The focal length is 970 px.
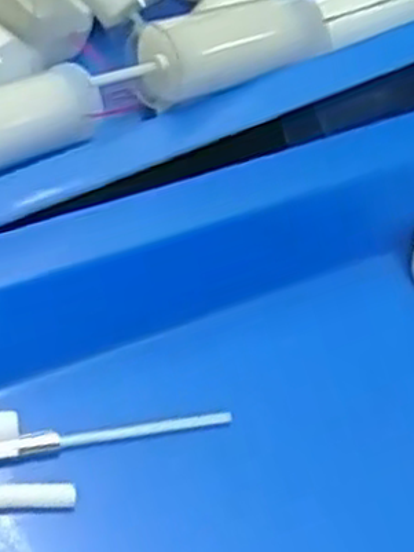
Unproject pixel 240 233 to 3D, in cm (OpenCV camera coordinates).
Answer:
(0.8, -1.0, 23.2)

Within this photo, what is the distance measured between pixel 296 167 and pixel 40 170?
0.207ft

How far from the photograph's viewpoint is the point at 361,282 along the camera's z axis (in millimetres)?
256

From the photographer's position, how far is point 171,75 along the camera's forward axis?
0.763ft

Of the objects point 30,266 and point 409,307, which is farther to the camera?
point 409,307

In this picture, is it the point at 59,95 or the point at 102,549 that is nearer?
the point at 102,549

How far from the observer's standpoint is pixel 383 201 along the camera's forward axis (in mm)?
248

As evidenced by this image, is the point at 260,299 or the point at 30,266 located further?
the point at 260,299

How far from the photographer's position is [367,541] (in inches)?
8.88

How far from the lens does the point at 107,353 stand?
9.15 inches

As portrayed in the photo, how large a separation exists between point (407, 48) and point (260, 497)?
4.77 inches

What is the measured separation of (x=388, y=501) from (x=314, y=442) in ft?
0.069

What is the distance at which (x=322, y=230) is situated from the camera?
245 millimetres

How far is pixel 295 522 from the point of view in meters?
0.224

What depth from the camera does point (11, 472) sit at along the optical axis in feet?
0.700

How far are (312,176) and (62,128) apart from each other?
0.206 feet

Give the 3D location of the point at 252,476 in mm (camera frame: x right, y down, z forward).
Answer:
(10, 46, 226)

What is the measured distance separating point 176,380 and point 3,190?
61 millimetres

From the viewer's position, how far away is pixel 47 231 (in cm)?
21.6

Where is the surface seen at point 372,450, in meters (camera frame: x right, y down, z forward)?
(0.039, 0.041, 0.235)

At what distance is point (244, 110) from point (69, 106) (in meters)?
0.044
